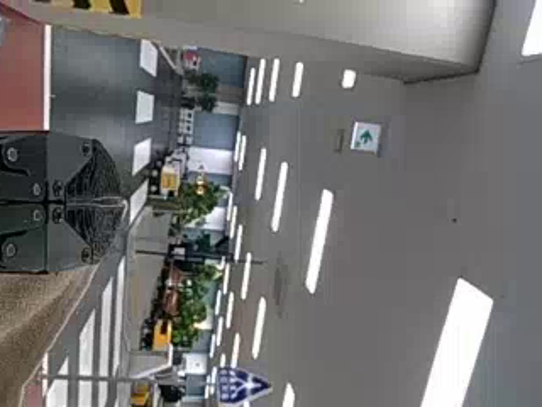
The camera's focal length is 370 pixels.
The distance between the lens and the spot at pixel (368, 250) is 3285mm.
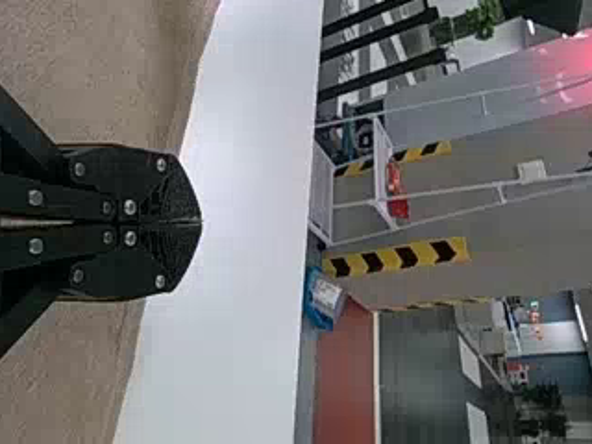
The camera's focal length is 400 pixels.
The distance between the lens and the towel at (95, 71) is 241mm.
